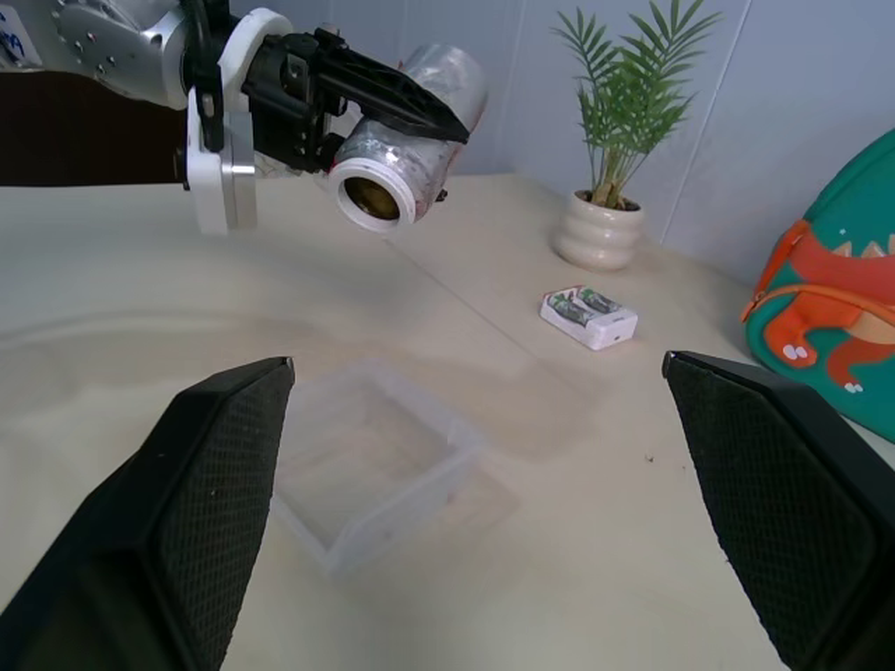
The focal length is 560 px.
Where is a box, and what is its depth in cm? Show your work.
Pixel: (582, 313)
Opposite edges: (546, 295), (629, 339)
Span in pixels = √((629 - 546)² + (339 - 295)²) = 94 px
Real span ≈ 8.8 cm
Depth = focal length × real span / span in pixels = 560 × 8.8 / 94 = 52.4 cm
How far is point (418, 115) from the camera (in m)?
0.270
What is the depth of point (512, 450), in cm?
37.0
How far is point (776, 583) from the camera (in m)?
0.070
